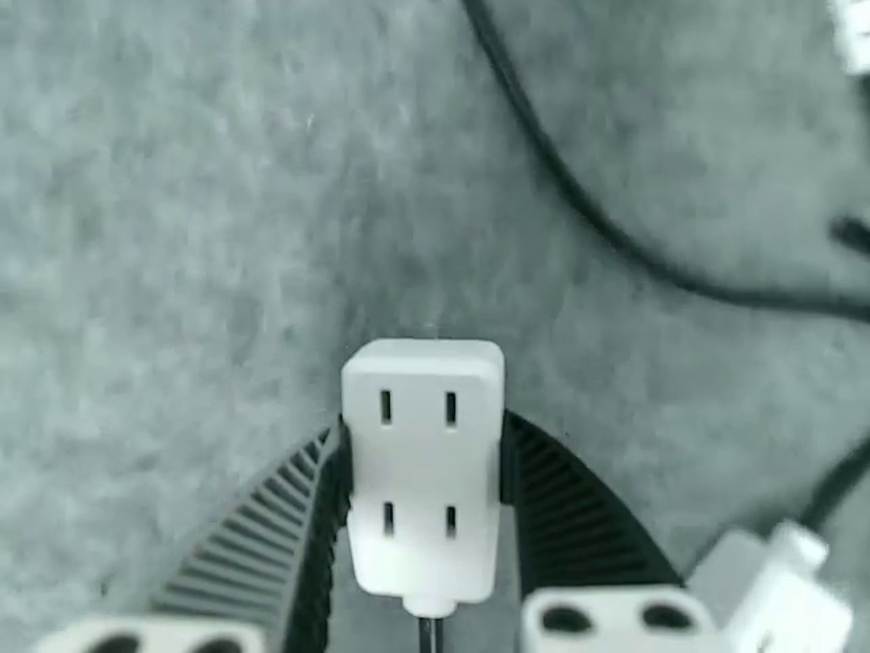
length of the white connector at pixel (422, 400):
2.2 inches.
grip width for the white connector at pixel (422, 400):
1.1 inches.
